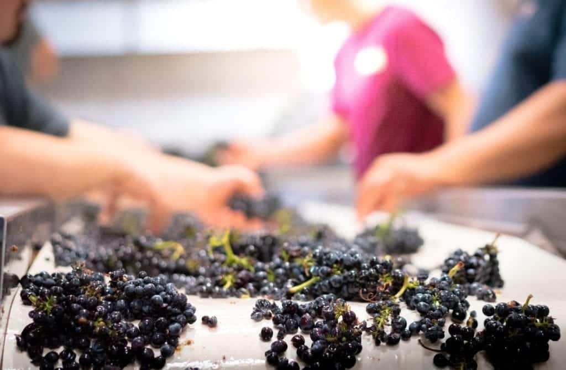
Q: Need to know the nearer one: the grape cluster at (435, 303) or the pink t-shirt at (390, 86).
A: Looking at the grape cluster at (435, 303) and the pink t-shirt at (390, 86), the camera sits closer to the grape cluster.
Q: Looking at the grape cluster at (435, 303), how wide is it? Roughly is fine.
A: In reality, the grape cluster at (435, 303) is 9 centimeters wide.
